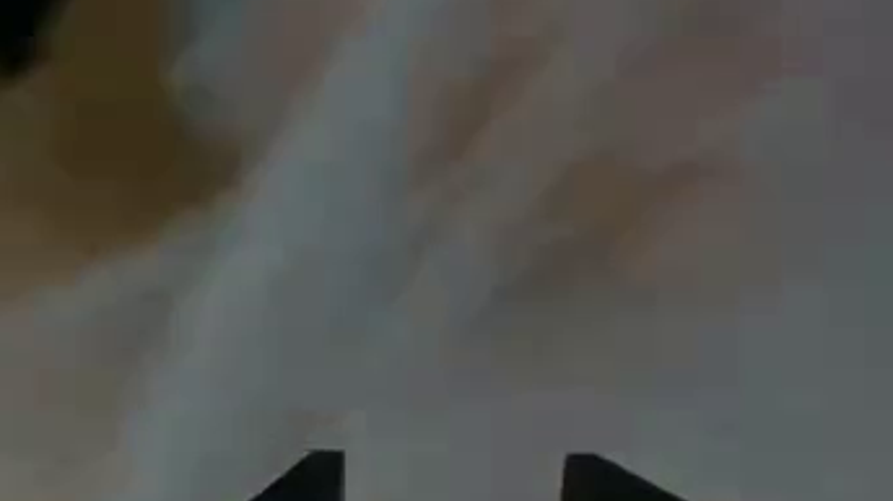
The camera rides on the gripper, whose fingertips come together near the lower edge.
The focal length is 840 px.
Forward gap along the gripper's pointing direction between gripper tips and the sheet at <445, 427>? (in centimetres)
roughly 7.7cm
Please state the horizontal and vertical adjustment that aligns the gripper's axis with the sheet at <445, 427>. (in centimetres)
right by 0.6cm; down by 2.7cm
